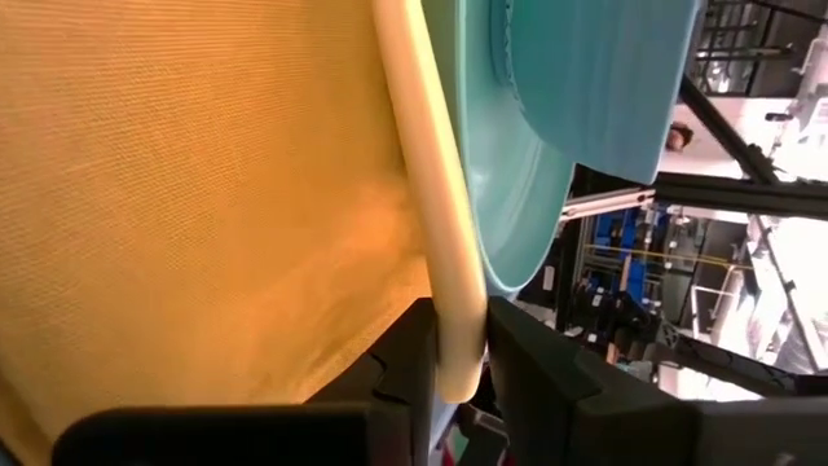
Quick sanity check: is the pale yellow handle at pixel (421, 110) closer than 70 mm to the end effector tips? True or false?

True

